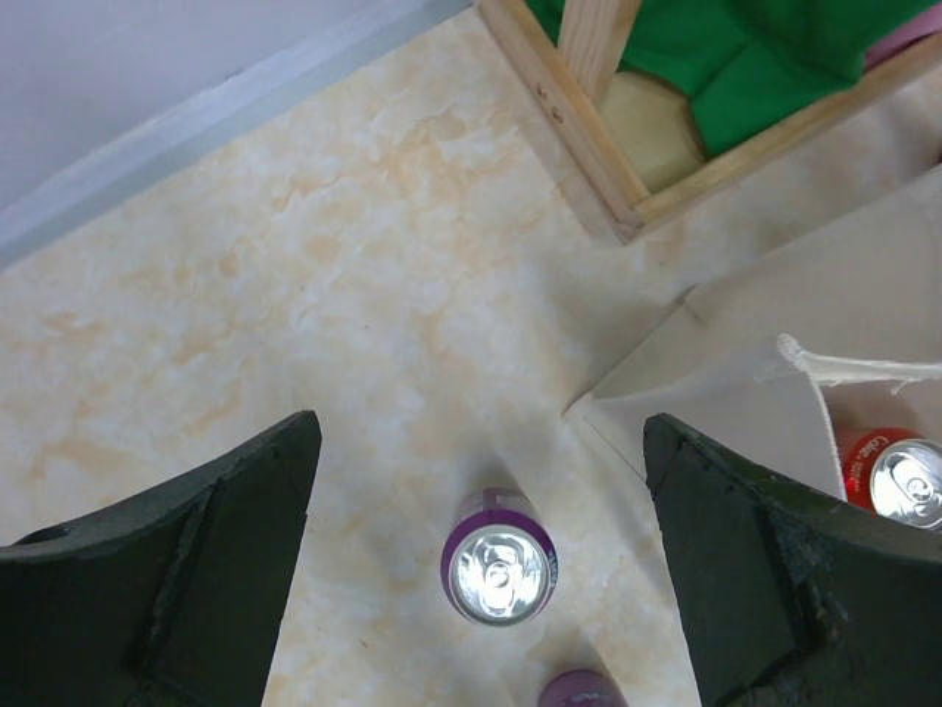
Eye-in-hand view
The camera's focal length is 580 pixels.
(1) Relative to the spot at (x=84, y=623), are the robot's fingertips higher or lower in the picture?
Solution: higher
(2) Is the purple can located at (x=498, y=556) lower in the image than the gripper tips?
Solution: yes
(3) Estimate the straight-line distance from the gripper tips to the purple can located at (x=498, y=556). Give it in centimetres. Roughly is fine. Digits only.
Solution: 18
